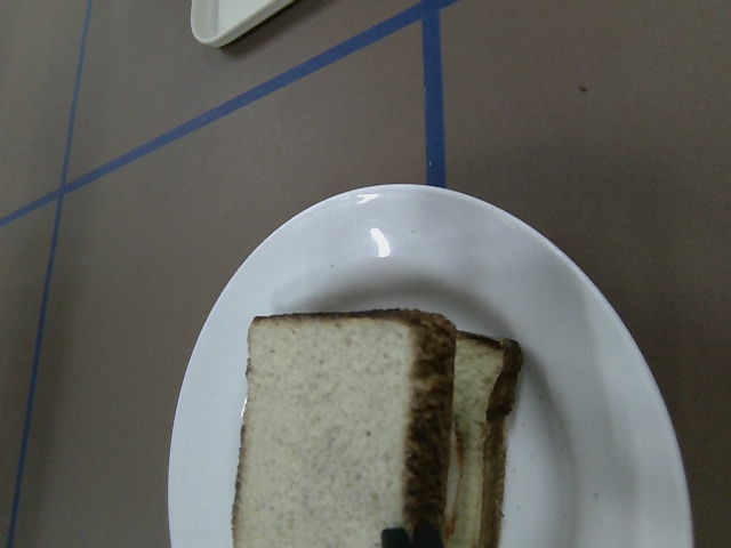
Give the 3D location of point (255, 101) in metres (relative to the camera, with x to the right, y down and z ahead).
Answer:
(-0.073, -0.112, 0.346)

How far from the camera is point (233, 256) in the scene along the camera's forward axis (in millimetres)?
328

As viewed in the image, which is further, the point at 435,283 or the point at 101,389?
the point at 101,389

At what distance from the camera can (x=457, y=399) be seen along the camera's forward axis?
192 millimetres

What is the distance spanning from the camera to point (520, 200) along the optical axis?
22.1 centimetres

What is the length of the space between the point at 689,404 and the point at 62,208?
0.519 m

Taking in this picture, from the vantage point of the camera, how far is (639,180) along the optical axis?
0.637ft

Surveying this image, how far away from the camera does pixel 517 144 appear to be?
0.743 ft

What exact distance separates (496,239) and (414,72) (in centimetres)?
12.5

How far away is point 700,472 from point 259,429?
140 mm

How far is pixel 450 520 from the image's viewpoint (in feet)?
0.600

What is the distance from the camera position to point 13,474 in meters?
0.453

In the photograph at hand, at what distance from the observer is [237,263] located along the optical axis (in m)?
0.325

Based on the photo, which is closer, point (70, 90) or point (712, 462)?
point (712, 462)

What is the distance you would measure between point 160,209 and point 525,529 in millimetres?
323

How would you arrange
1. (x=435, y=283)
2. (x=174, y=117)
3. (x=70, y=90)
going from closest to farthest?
(x=435, y=283) → (x=174, y=117) → (x=70, y=90)

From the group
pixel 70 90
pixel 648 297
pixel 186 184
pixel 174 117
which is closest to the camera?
pixel 648 297

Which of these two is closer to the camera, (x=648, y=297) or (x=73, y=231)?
(x=648, y=297)

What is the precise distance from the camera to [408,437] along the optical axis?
0.469 feet

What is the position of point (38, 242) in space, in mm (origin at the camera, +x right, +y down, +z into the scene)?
(-320, -29, 513)

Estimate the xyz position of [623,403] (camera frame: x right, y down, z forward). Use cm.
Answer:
(7.5, 3.8, 15.4)

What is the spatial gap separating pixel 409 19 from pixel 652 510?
24.6 cm

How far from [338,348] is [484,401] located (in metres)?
0.060
